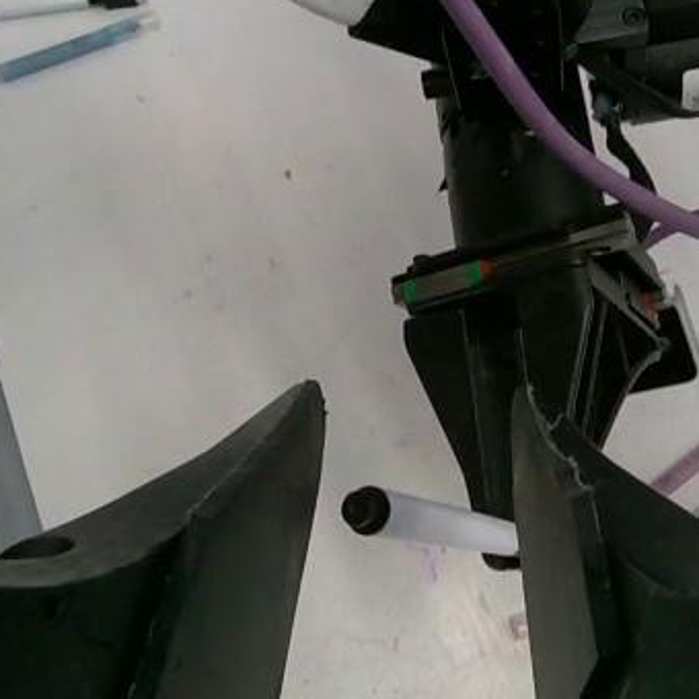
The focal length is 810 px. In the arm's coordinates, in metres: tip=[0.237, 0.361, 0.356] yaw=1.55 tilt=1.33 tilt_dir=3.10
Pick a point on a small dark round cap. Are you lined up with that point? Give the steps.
Small dark round cap: at (369, 508)
Going straight down, the gripper lands at: (375, 600)
Offset right in the image ≈ -0.008 m
Offset up in the image ≈ -0.014 m, after correcting for the viewing angle (in raw pixels, the point is above the landing spot)
Image right, in the arm's axes = (cos(yaw), sin(yaw)) = (cos(1.55), sin(1.55)) = (0.021, 1.000)
Image up, in the arm's axes = (-sin(yaw), cos(yaw)) = (-1.000, 0.021)
Move = offset right × image right + offset up × image up = -0.008 × (0.021, 1.000) + (-0.014) × (-1.000, 0.021) = (0.014, -0.008) m
Goal = tip + move = (0.237, 0.361) + (0.014, -0.008) = (0.251, 0.353) m
Length of the move = √(0.014² + (-0.008)²) = 0.016 m
Lined up (within 0.02 m)? 0.016 < 0.02, so yes
